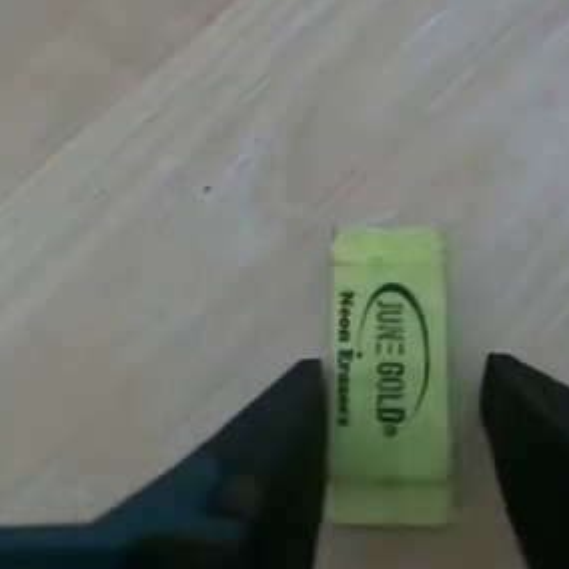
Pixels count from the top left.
Planning a pinch grasp: is the small yellow-green eraser narrower than the 2 in finger gap?

yes

how long the small yellow-green eraser is?

I make the small yellow-green eraser about 1.8 in.

